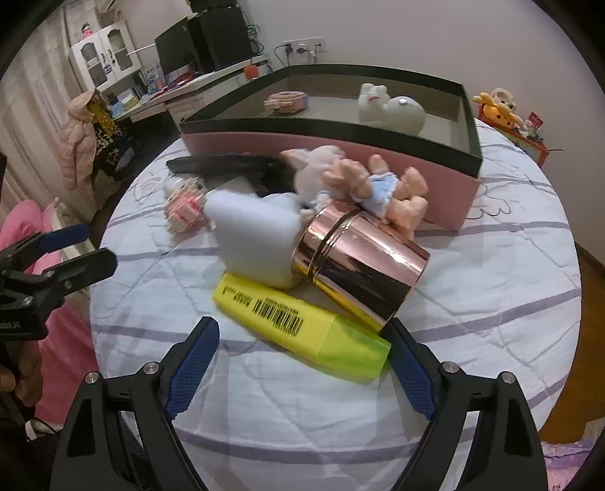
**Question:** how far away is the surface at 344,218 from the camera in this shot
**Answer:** The camera is 10.3 centimetres from the surface at 344,218.

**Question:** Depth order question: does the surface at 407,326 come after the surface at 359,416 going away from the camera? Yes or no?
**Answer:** Yes.

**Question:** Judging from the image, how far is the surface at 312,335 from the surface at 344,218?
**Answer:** Roughly 5.5 centimetres.

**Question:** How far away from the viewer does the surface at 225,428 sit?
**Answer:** The camera is 9.2 centimetres from the surface at 225,428.

